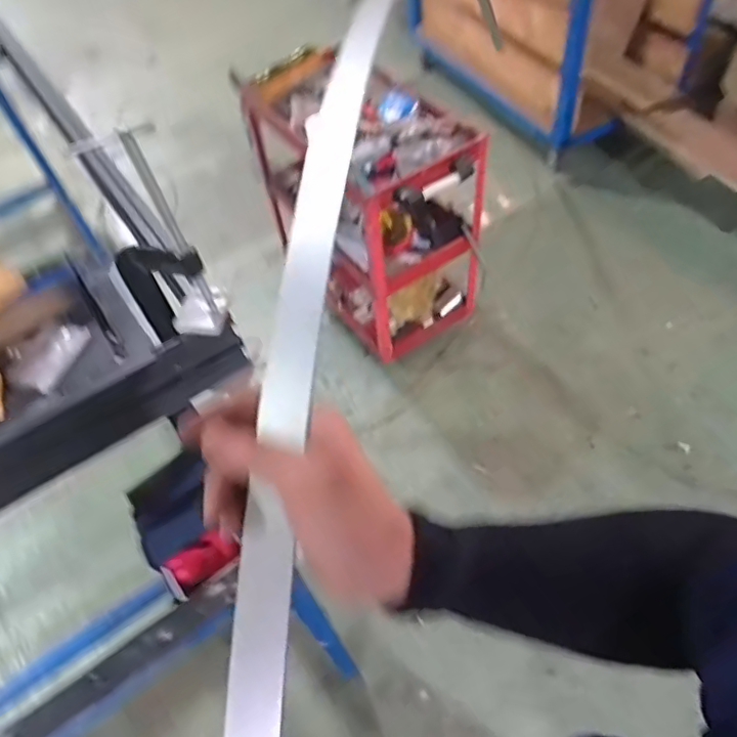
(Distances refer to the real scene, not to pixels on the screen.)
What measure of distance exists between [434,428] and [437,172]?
27.61 inches

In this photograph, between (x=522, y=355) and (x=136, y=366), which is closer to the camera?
(x=136, y=366)

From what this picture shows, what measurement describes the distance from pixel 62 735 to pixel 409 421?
3.823 feet

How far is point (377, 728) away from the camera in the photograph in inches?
52.46

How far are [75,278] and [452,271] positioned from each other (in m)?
1.183

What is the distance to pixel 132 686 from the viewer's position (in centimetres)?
71.4

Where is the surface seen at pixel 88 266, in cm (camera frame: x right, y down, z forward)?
(-54.1, -19.7, 113.3)

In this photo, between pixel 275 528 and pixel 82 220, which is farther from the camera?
pixel 82 220

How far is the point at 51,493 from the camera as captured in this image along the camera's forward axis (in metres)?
1.714

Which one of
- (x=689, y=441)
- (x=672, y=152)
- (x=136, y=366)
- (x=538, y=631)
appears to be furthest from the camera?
(x=672, y=152)

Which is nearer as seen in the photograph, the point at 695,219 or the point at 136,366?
the point at 136,366

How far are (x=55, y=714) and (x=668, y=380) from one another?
5.594ft

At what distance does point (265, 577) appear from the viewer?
29.0 centimetres

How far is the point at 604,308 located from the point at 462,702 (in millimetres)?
1261

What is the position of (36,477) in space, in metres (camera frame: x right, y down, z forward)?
(-0.495, 0.163, 0.874)

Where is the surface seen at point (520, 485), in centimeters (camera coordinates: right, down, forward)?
(41.0, 31.6, 158.0)

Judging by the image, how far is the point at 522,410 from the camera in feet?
5.817

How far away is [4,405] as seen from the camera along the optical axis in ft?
3.527

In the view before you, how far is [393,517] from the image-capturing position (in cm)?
29.7

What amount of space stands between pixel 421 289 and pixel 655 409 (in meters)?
0.795

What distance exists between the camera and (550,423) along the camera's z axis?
1744mm

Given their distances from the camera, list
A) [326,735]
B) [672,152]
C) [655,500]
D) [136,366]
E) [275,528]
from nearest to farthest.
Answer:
[275,528]
[136,366]
[326,735]
[655,500]
[672,152]

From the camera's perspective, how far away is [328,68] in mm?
1607
